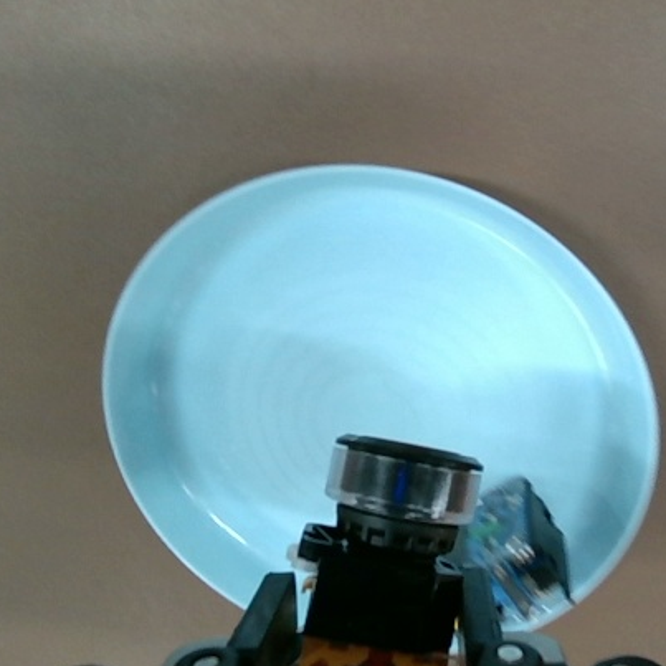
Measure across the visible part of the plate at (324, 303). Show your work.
Physical size ≈ 17.8 cm
Edges: (103, 391), (648, 377)
Apparent size = √((648 - 103)² + (391 - 377)²) = 545 px
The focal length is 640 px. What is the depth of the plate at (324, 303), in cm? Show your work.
Distance = focal length × physical size / apparent size = 640 × 17.8 / 545 = 20.9 cm
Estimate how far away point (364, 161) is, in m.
0.193
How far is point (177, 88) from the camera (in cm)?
19.1
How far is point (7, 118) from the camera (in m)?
0.202
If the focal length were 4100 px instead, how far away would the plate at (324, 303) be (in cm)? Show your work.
Distance = focal length × physical size / apparent size = 4100 × 17.8 / 545 = 133.9 cm
